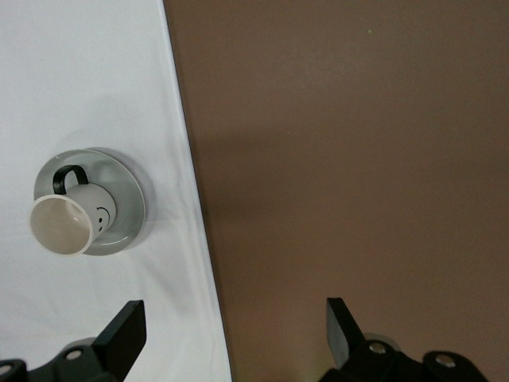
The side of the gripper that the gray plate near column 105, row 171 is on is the left.
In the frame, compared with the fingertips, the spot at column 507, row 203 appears higher.
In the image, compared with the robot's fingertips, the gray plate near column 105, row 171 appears higher.
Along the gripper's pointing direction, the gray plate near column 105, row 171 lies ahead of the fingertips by 34.2 cm.
